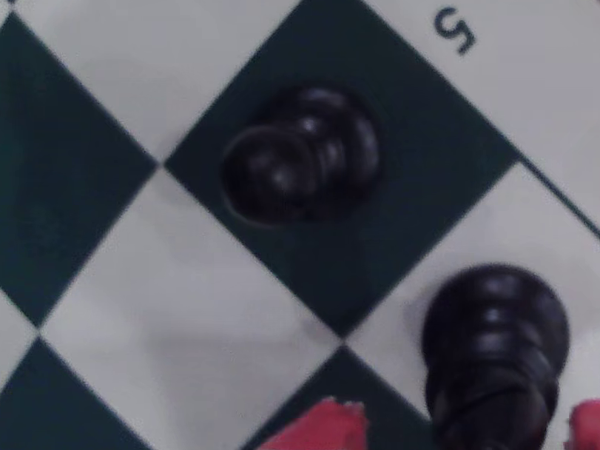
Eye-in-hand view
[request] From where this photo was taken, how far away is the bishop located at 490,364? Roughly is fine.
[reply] 10 centimetres.
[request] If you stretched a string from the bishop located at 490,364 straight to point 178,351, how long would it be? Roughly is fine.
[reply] 5 centimetres.
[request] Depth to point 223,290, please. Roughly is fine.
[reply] 14 centimetres.
